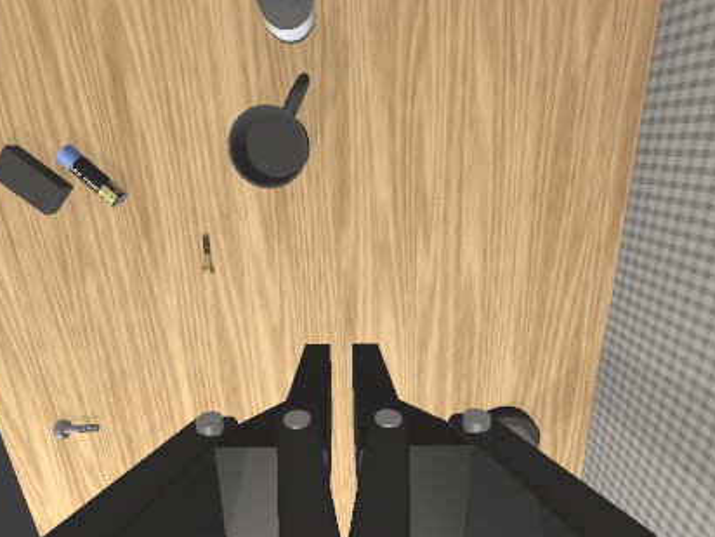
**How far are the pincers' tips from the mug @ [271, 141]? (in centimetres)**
38.6 centimetres

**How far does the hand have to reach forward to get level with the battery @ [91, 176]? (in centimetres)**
35.1 centimetres

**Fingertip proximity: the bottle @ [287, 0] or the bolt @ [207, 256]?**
the bottle

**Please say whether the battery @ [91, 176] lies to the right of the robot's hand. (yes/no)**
no

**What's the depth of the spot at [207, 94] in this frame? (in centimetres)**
43.3 centimetres

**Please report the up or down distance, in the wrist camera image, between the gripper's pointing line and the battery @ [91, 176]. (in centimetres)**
up by 2.7 centimetres

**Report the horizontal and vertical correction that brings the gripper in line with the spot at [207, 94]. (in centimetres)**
left by 13.4 centimetres; up by 10.5 centimetres

